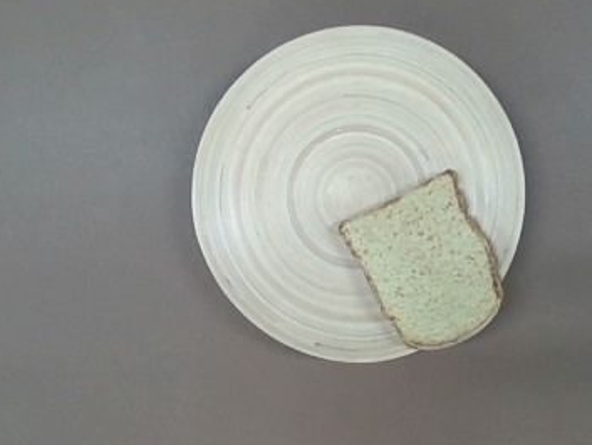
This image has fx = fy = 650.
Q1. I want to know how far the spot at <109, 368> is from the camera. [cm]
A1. 66.1 cm

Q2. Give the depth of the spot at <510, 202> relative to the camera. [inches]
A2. 22.5 in

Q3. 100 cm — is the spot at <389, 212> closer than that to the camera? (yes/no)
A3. yes

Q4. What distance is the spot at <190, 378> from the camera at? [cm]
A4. 65.4 cm

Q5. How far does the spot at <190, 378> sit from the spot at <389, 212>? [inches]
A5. 10.3 in

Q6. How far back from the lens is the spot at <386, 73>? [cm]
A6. 59.1 cm

